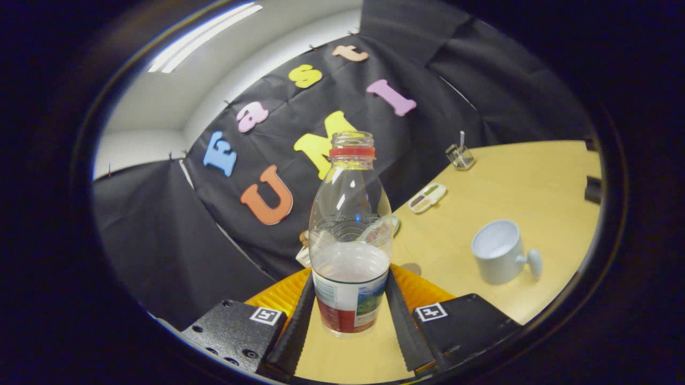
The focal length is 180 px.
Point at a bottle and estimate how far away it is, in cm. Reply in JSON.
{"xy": [350, 222], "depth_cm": 9.8}
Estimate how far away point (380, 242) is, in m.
0.102
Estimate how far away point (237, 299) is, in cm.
66.5
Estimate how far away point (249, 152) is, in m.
0.925
